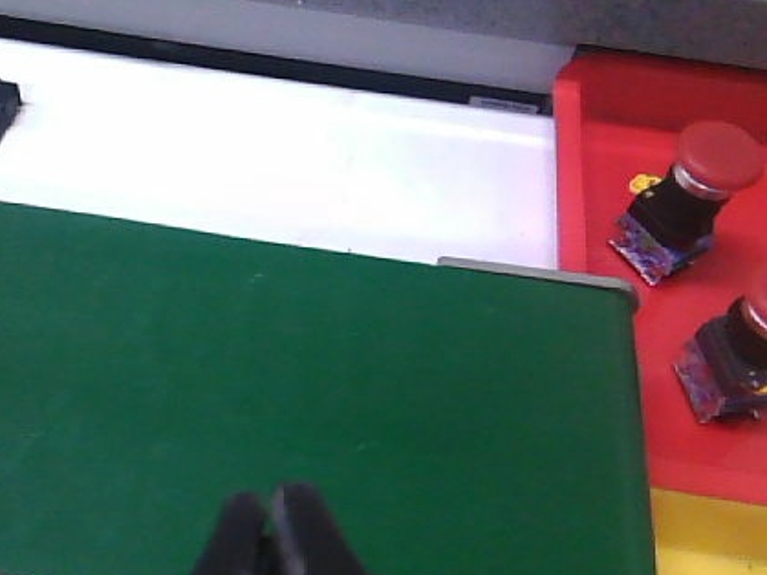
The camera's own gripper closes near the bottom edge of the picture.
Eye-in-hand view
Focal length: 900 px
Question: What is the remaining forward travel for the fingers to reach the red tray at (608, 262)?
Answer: ~329 mm

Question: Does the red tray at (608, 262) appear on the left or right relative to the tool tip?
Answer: right

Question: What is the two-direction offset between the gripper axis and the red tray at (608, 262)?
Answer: 164 mm to the right, then 62 mm down

